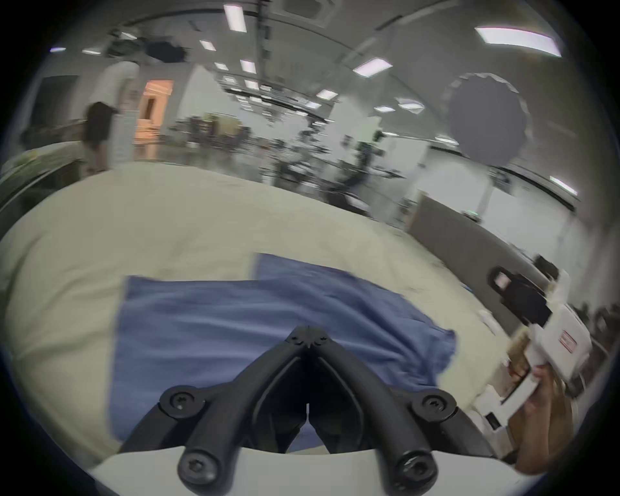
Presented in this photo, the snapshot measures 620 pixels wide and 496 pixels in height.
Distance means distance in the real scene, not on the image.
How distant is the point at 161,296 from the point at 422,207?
1568 millimetres

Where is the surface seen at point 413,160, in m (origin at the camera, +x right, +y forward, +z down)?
(1.755, 2.572, -1.517)

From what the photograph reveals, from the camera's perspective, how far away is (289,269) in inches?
14.77

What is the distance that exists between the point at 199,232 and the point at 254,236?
137 mm

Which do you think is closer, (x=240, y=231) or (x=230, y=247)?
(x=230, y=247)

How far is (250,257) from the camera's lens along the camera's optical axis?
0.37m

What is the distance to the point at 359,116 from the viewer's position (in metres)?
5.11

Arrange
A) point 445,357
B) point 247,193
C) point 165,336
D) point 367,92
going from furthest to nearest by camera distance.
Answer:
point 367,92
point 247,193
point 445,357
point 165,336

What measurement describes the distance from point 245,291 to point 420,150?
3.35m

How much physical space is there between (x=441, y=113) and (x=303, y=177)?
7416 millimetres

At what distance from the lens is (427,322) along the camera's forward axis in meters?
0.38

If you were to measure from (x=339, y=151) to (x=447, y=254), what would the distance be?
19.045ft

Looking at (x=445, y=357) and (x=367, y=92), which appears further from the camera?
(x=367, y=92)

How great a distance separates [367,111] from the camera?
5.02 metres

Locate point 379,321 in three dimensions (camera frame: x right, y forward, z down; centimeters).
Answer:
(13.3, 31.9, 13.9)

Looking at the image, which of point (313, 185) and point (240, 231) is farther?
point (313, 185)

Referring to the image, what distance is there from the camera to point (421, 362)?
259mm

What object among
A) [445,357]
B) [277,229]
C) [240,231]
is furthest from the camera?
[277,229]

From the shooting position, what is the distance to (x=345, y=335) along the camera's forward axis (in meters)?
0.25

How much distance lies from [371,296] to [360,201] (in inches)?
106.70

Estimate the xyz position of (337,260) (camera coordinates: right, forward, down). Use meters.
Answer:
(0.077, 0.507, 0.031)

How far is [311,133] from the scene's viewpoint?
138.26 inches

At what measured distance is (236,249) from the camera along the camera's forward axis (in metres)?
0.38
